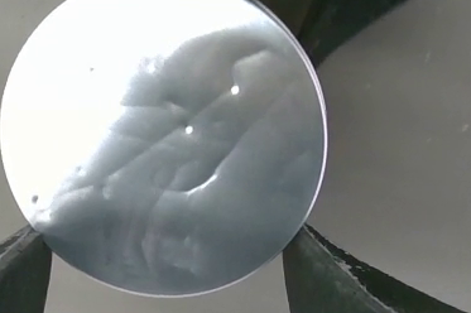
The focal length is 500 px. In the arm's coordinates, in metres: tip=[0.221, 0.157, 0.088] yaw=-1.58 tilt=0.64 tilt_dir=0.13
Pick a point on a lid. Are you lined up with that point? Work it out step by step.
Lid: at (164, 129)
Where the gripper would land, going straight down: (166, 231)
Error right in the picture ~ 0.001 m
Error up in the picture ~ 0.035 m
Picture right, in the arm's axes = (cos(yaw), sin(yaw)) = (cos(-1.58), sin(-1.58)) = (-0.009, -1.000)
Picture up, in the arm's axes = (-sin(yaw), cos(yaw)) = (1.000, -0.009)
Move = error right * picture right + error up * picture up = 0.001 * (-0.009, -1.000) + 0.035 * (1.000, -0.009) = (0.035, -0.001) m
New position = tip + move = (0.221, 0.157) + (0.035, -0.001) = (0.256, 0.156) m
Length of the move = sqrt(0.035**2 + (-0.001)**2) = 0.035 m
Lined up (within 0.02 m)? 0.035 >= 0.02, so no
